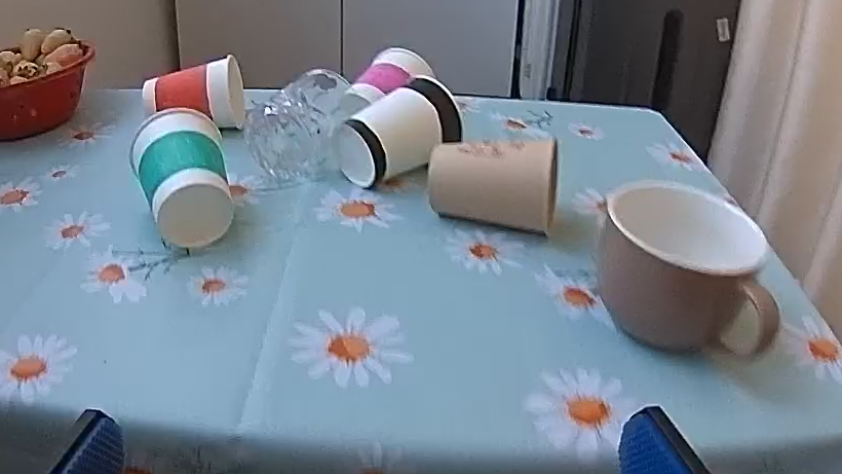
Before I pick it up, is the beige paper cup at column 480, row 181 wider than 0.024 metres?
yes

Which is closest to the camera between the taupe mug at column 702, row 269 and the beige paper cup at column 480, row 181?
the taupe mug

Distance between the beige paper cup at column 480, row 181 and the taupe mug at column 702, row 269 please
around 0.181 metres

